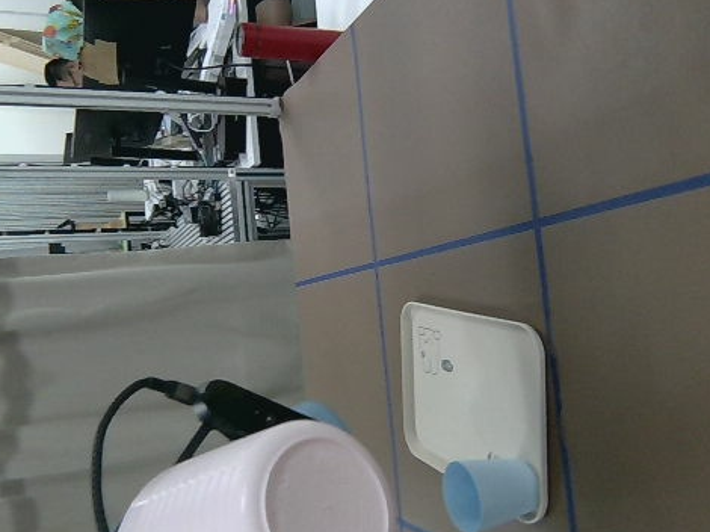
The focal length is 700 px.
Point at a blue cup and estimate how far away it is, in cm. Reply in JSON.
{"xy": [487, 493], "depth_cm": 72.2}
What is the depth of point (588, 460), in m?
0.691
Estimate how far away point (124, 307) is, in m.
1.911
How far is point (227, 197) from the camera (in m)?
2.155
